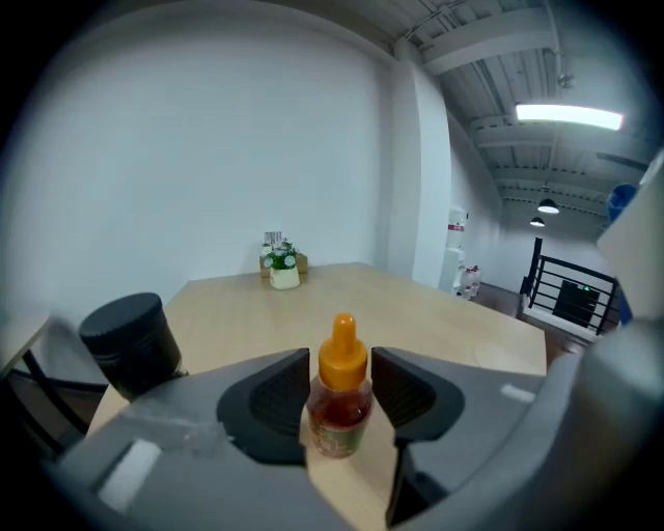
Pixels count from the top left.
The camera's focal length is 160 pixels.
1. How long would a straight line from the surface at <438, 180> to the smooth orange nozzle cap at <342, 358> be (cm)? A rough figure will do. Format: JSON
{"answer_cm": 140}
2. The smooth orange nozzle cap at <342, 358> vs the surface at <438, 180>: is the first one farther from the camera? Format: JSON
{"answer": false}
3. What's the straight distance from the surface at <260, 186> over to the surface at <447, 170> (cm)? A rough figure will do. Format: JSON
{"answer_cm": 143}
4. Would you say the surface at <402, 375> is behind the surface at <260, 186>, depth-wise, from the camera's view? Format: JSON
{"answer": false}
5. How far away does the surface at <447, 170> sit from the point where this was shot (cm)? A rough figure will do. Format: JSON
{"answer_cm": 104}
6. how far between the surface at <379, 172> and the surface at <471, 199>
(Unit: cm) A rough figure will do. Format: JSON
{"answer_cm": 223}
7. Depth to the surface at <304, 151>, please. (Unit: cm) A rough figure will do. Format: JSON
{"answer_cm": 73}
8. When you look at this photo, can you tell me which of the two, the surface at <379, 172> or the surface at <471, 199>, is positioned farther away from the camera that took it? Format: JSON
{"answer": "surface at <471, 199>"}
